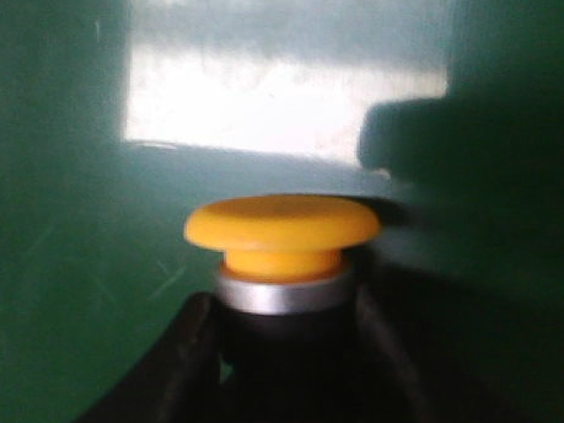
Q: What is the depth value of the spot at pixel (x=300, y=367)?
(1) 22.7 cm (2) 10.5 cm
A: 2
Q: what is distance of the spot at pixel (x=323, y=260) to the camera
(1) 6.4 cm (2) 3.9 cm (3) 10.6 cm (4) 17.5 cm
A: 3
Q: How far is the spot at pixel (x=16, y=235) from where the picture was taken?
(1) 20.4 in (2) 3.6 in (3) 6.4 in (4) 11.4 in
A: 3
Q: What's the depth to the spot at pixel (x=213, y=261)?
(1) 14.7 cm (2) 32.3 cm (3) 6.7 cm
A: 1
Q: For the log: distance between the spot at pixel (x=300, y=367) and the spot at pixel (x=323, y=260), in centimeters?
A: 1.8 cm
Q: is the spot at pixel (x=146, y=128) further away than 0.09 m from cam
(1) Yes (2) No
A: 1
